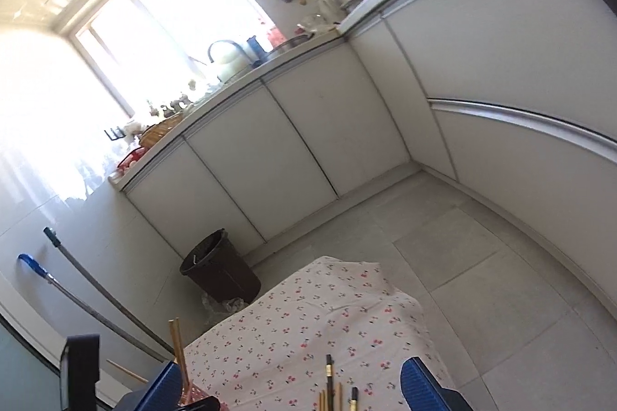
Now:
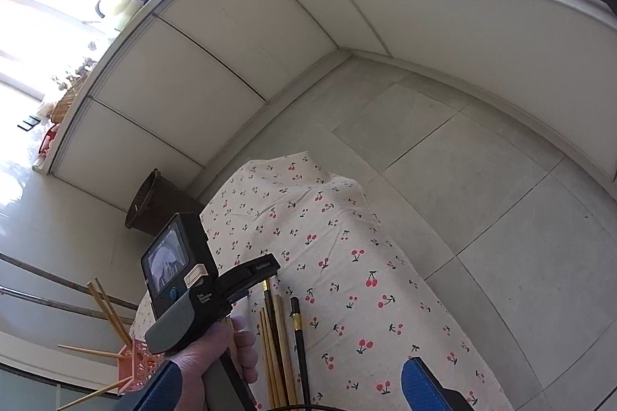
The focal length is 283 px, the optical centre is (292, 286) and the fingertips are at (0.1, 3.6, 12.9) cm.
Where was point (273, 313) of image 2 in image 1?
[332, 396]
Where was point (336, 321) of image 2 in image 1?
out of view
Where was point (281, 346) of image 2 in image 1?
out of view
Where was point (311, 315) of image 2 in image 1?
[366, 403]
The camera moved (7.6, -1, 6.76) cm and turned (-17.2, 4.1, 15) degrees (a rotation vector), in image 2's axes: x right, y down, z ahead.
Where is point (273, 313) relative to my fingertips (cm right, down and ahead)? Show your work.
In image 1: (332, 396)
Lens distortion: too large to triangulate
Depth by eye ≈ 34.2 cm
Right of the camera = (x − centre x) × depth ÷ focal length = (273 − 292) × 34.2 ÷ 283 = -2.3 cm
Down from the camera = (y − centre y) × depth ÷ focal length = (313 − 286) × 34.2 ÷ 283 = 3.3 cm
Offset = (right, down, depth) − fingertips = (-2.3, 3.3, 34.2) − (0.1, 3.6, 12.9) = (-2.4, -0.3, 21.3) cm
Would the fingertips close on that exact spot? no
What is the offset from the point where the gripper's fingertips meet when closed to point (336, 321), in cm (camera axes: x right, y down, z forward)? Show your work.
In image 1: out of view, so can't triangulate
Depth by eye ≈ 28.5 cm
Right of the camera = (x − centre x) × depth ÷ focal length = (336 − 292) × 28.5 ÷ 283 = 4.4 cm
Down from the camera = (y − centre y) × depth ÷ focal length = (321 − 286) × 28.5 ÷ 283 = 3.5 cm
Offset = (right, down, depth) − fingertips = (4.4, 3.5, 28.5) − (0.1, 3.6, 12.9) = (4.3, -0.1, 15.6) cm
Would the fingertips close on that exact spot? no
